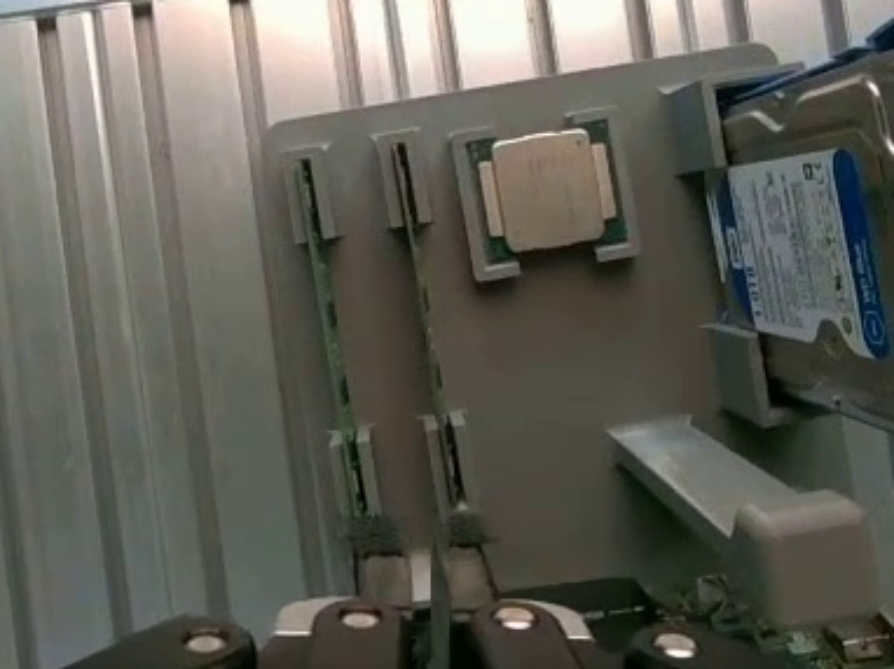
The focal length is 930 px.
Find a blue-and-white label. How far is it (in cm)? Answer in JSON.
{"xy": [787, 214], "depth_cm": 29.1}
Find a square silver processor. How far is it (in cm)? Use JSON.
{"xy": [544, 195], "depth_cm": 35.0}
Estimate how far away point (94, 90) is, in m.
0.37
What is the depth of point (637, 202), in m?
0.36
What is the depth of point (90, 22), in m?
0.37
